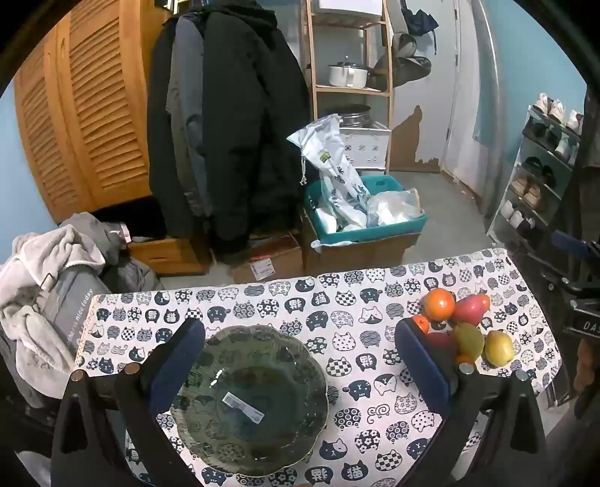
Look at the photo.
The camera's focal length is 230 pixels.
Which of the spot at pixel (x=376, y=138) and the spot at pixel (x=196, y=142) is at the front, depth-wise?
spot at pixel (x=196, y=142)
What's the depth to the spot at pixel (x=134, y=320) (cm)? Leave out the unit.
39.7
which one closer to camera, the spot at pixel (x=485, y=184) or the spot at pixel (x=299, y=320)?
spot at pixel (x=299, y=320)
